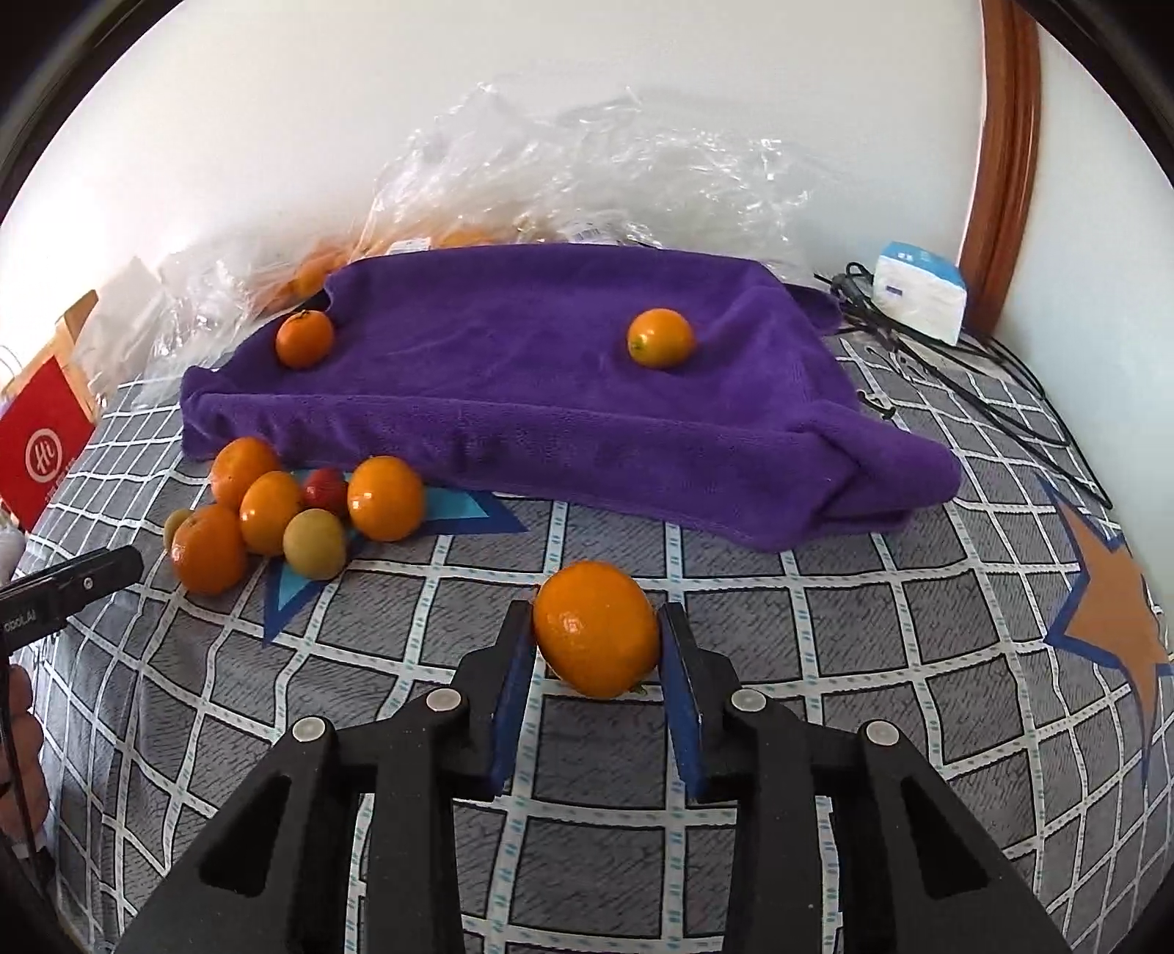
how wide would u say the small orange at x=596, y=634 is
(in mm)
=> Approx. 28 millimetres.
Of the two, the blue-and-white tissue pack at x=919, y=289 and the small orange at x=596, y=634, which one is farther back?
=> The blue-and-white tissue pack.
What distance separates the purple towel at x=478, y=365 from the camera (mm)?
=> Approx. 234 millimetres.
